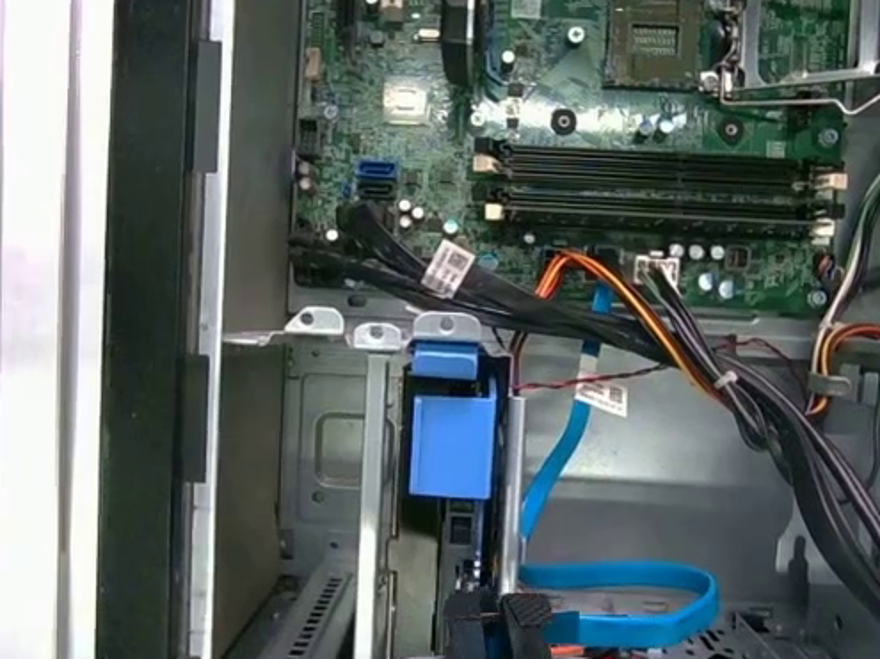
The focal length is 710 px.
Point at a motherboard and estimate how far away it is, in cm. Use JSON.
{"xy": [509, 73], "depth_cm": 31.9}
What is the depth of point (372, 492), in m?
0.187
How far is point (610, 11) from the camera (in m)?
0.316
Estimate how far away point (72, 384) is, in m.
0.349
